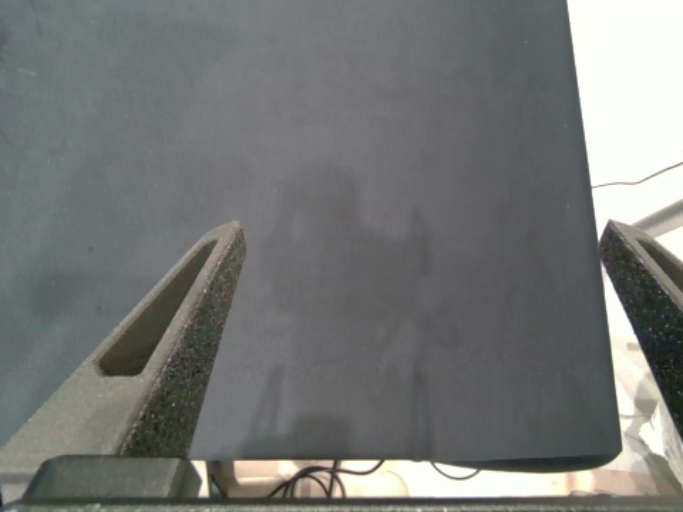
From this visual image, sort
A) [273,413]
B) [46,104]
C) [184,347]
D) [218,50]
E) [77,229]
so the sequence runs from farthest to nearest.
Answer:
[218,50], [46,104], [77,229], [273,413], [184,347]

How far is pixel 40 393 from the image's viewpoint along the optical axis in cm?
32.0

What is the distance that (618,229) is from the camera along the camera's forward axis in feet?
0.36

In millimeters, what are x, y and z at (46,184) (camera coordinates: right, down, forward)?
(-217, -53, 360)

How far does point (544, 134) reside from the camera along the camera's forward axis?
422 millimetres

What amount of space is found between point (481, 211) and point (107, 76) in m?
0.33

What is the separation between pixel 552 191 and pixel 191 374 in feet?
1.29

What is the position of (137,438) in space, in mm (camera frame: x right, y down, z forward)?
(-31, 28, 72)

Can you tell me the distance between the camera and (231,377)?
1.095 feet

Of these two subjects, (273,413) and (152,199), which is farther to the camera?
(152,199)

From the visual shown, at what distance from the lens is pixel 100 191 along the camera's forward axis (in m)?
0.36

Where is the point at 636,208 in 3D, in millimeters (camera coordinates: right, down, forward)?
(550, -89, 812)

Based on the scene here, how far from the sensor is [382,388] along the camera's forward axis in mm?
342

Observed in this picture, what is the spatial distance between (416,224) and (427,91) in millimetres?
132

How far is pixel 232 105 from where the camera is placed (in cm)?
39.5

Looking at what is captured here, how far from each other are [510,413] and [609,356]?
0.10 metres

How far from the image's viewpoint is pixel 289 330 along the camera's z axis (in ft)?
1.14

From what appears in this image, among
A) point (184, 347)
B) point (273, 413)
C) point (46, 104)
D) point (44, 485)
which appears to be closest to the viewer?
point (44, 485)

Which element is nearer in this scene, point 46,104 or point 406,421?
point 406,421

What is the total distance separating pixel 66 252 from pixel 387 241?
0.24 meters

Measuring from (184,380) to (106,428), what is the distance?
0.02 meters

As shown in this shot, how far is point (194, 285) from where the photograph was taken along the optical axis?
0.335ft

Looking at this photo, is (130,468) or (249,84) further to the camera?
(249,84)
